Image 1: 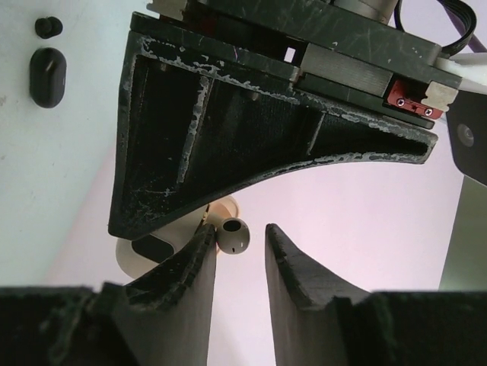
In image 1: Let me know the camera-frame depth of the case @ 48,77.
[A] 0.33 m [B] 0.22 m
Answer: [A] 0.33 m
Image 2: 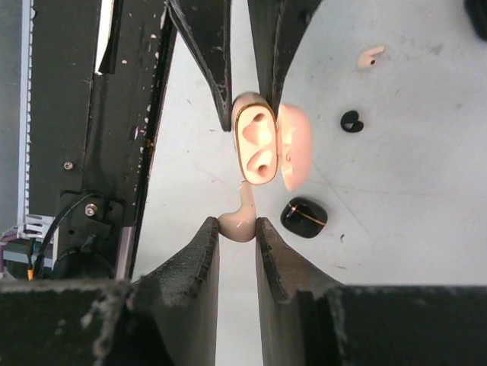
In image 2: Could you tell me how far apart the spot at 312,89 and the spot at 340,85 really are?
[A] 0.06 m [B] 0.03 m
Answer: [B] 0.03 m
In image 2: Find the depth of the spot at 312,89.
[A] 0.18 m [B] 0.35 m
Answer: [B] 0.35 m
